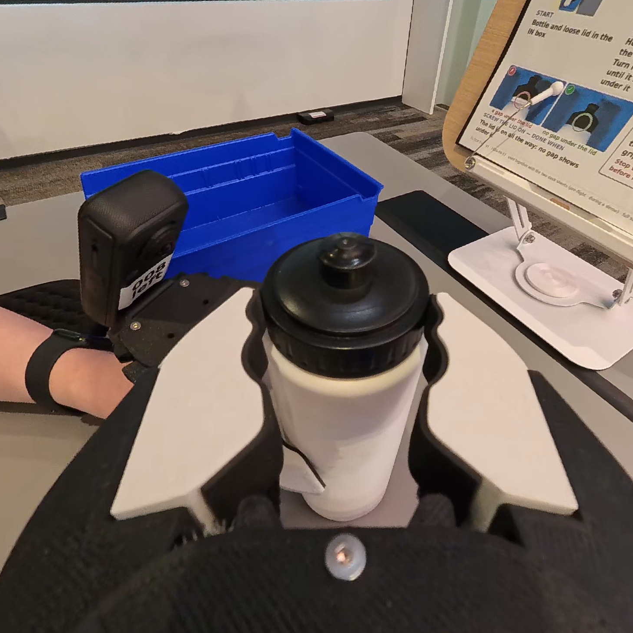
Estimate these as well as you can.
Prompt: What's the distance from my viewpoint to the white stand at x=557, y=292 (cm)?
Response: ~39.5 centimetres

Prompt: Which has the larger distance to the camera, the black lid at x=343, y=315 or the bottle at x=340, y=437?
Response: the bottle

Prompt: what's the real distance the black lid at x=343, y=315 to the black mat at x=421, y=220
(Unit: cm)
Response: ~46.1 centimetres

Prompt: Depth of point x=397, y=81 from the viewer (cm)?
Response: ~313.1 centimetres

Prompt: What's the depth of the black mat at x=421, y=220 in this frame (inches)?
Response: ~20.8 inches

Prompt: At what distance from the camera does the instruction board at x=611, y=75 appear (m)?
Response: ~0.254 metres

